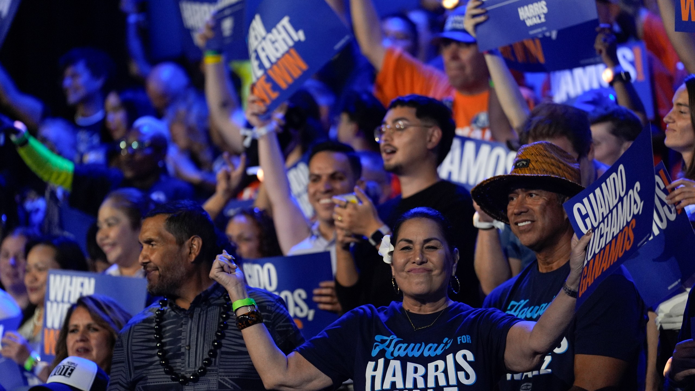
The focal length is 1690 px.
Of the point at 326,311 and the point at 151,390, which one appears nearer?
the point at 151,390

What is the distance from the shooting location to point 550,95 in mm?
10977

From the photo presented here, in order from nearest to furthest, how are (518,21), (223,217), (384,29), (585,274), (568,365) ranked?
1. (585,274)
2. (568,365)
3. (518,21)
4. (223,217)
5. (384,29)

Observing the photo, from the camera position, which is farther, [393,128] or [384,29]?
[384,29]

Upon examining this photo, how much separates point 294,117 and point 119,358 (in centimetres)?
486

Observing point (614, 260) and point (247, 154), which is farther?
point (247, 154)

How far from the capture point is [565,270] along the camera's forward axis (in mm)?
6250

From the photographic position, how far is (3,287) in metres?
12.4

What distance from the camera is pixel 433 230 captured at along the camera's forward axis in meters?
6.14

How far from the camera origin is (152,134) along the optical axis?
1247 centimetres

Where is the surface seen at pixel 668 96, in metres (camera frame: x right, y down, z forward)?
(1.94, -0.60, 10.22)

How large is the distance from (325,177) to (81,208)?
3609 mm

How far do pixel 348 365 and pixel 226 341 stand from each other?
38.4 inches

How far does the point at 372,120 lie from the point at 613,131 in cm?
301

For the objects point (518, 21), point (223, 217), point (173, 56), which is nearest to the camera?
point (518, 21)

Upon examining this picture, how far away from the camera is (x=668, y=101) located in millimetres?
10164

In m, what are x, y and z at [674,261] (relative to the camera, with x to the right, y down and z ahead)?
(1.22, 0.25, 6.31)

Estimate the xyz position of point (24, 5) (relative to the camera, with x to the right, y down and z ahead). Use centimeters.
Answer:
(-357, -210, 1870)

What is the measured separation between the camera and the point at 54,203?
13555 millimetres

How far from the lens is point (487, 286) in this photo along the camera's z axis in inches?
294

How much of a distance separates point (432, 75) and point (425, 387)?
20.4ft

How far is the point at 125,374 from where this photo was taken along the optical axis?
22.6 ft

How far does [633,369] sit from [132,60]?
1342 centimetres
